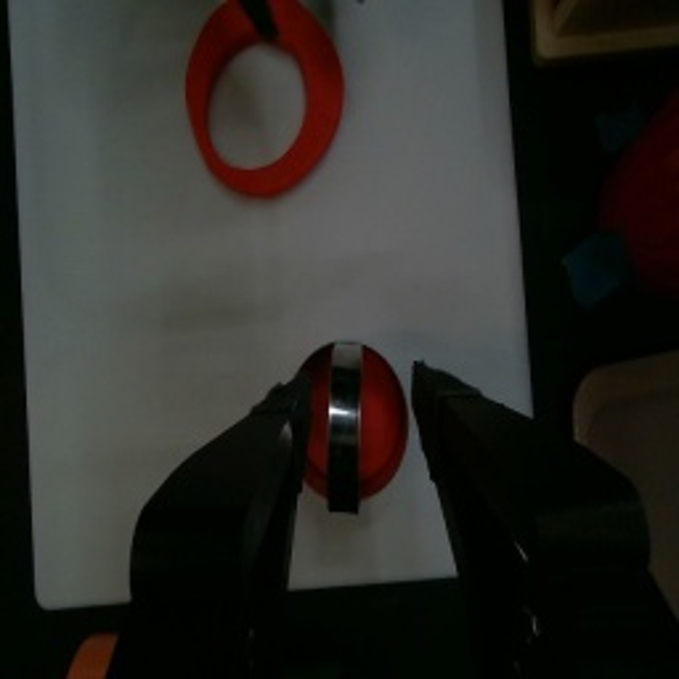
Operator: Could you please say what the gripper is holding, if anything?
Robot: Nothing appears to be firmly held.
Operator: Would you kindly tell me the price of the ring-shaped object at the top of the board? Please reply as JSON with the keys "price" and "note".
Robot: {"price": null, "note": "The price can't be told from the photo."}
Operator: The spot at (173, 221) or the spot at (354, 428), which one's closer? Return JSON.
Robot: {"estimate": "spot at (354, 428)"}
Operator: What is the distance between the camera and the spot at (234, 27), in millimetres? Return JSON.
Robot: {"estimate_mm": 210}
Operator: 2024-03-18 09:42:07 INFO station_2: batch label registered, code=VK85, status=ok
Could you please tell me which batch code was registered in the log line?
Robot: VK85
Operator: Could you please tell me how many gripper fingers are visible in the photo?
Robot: There are two gripper fingers visible.
